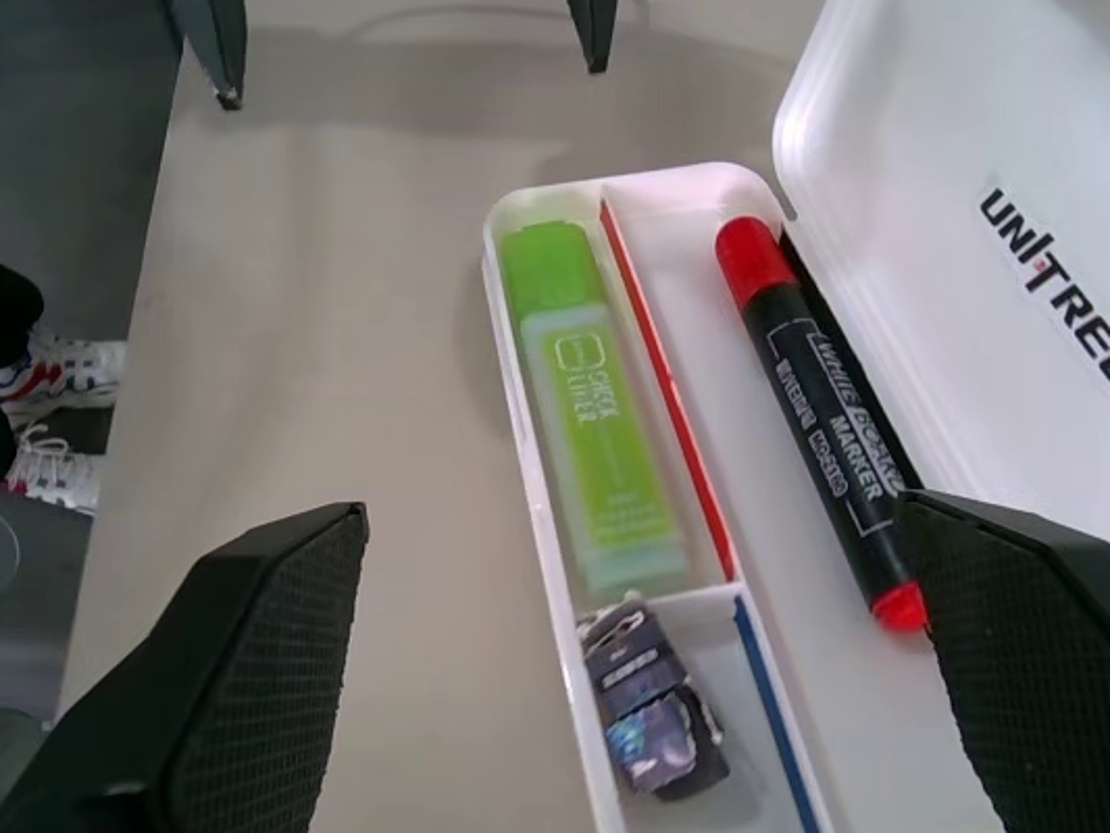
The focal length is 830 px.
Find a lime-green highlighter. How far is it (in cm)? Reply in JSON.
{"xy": [627, 538], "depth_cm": 17.3}
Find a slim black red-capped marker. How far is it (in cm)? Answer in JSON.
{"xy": [859, 480], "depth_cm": 17.7}
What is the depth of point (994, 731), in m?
0.081
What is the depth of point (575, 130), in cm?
27.7
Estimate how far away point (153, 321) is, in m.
0.234
